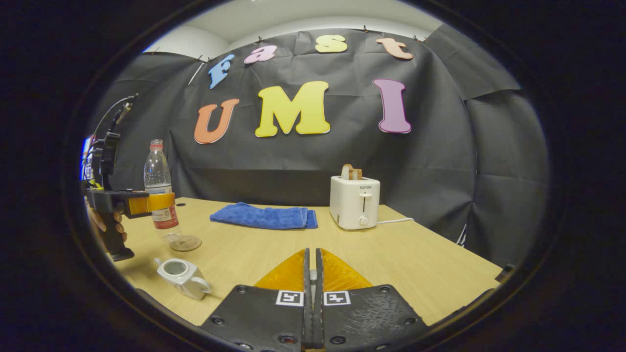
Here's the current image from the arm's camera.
Q1. Is the coaster seen at (185, 242) nearer the camera than the spot at (358, 232), or is it the reverse?
A1. The coaster seen at (185, 242)

Q2. Is the spot at (333, 114) nearer the camera than the spot at (331, 231), or is it the reverse?
A2. The spot at (331, 231)

Q3. Is the spot at (375, 228) nearer the camera than the spot at (399, 280), or is it the reverse?
A3. The spot at (399, 280)

Q4. Is the spot at (290, 194) nearer the camera than the spot at (314, 215), or is it the reverse?
A4. The spot at (314, 215)

